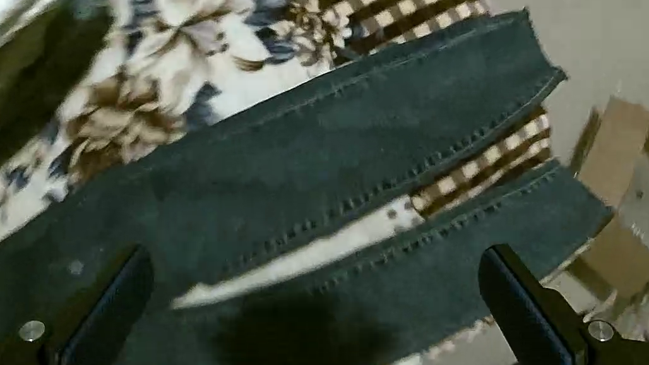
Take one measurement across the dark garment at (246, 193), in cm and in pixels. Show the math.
True size ≈ 12.0 cm
Edges: (216, 124), (275, 257)
Size in the image = √((275 - 216)² + (257 - 124)²) = 145 px
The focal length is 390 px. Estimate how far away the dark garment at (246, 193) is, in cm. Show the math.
Depth = focal length × true size / size in the image = 390 × 12.0 / 145 = 32.3 cm
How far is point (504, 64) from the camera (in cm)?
32.5
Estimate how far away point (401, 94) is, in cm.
32.3
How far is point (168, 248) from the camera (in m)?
0.309
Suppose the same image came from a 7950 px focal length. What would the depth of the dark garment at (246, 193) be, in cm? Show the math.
Depth = focal length × true size / size in the image = 7950 × 12.0 / 145 = 657.9 cm
